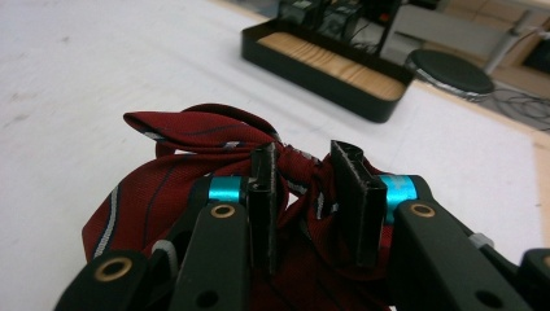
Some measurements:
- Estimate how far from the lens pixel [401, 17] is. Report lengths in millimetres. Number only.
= 1581
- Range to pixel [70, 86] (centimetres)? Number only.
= 25.9
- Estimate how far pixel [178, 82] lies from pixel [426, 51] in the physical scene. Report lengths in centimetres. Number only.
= 110.3
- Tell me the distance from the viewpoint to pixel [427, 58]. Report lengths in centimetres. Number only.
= 102.9
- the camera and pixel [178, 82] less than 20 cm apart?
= No.
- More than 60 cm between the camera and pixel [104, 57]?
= No.
